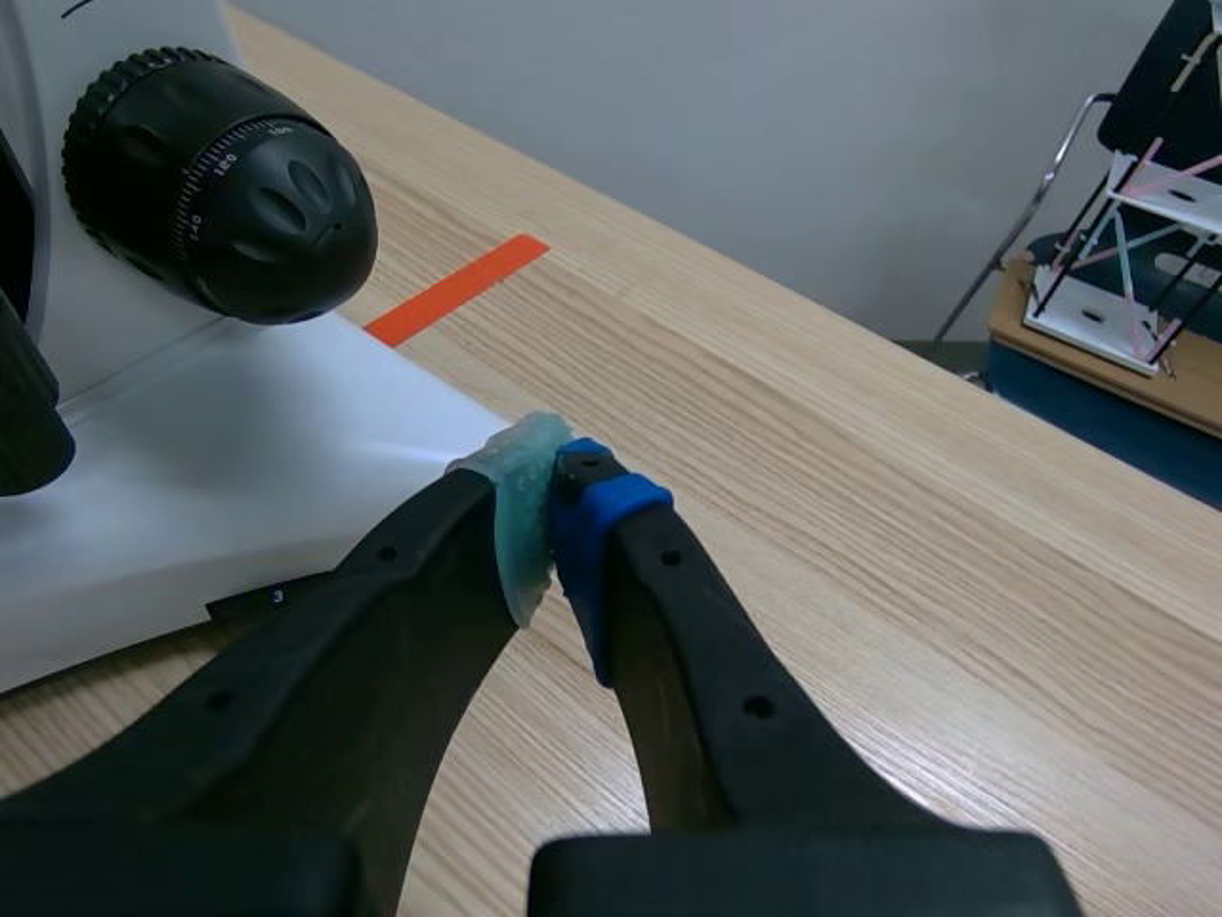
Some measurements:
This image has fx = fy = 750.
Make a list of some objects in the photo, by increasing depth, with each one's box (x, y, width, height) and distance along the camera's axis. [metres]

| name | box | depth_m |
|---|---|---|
| white microscope | [0, 0, 502, 692] | 0.213 |
| orange tape strip | [365, 235, 185, 113] | 0.371 |
| dark blue chair | [934, 0, 288, 348] | 0.784 |

